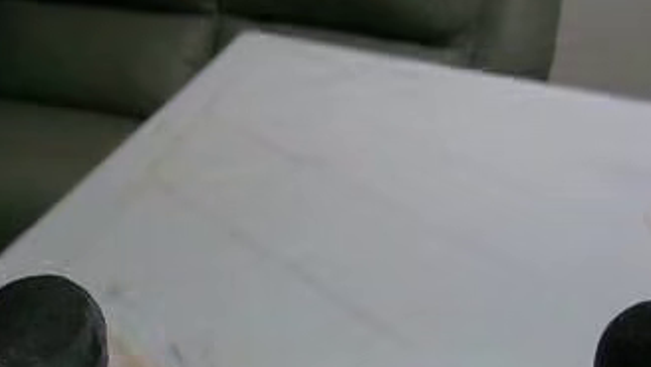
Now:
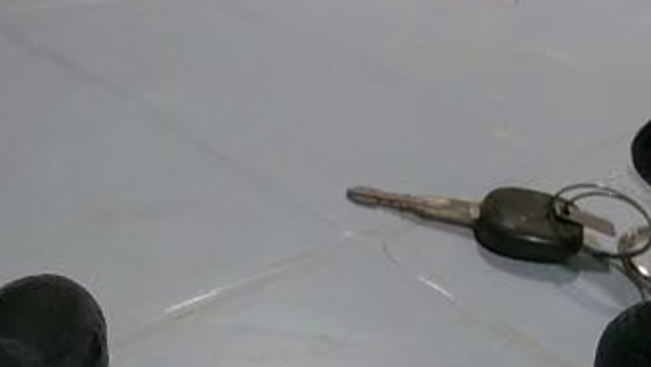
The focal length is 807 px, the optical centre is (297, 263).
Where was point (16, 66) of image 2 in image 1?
[314, 312]
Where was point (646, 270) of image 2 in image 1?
out of view
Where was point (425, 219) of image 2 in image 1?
out of view
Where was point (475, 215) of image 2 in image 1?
out of view
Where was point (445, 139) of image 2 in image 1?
out of view
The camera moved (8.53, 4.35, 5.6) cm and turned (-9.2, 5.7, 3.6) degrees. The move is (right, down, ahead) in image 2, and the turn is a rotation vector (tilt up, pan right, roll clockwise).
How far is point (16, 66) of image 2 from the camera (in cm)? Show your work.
In image 1: (314, 312)
Lens distortion: small
Corrected for the turn = (314, 312) rotated by (9.2, -5.7, -3.6) degrees = (232, 183)
Disparity in x = 232 - 16 = 216 px
Pixels from centre = 232 - 297 = -65 px
Depth = (focal length × move right - pixels from centre × move ahead) / disparity = (807 × 8.53 - (-65) × 5.6) / 216 = (6883.71 - (-364)) / 216 = 7247.71 / 216 = 33.6 cm
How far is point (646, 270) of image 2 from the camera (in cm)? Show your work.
In image 1: out of view, so can't triangulate
Depth ≈ 26.2 cm
